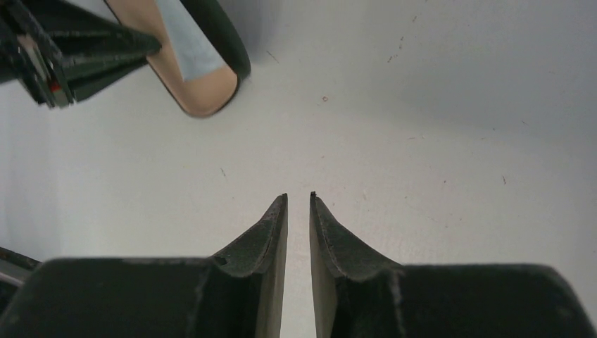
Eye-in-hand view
With respect to the fingers, the light blue cloth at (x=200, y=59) is located on the left.
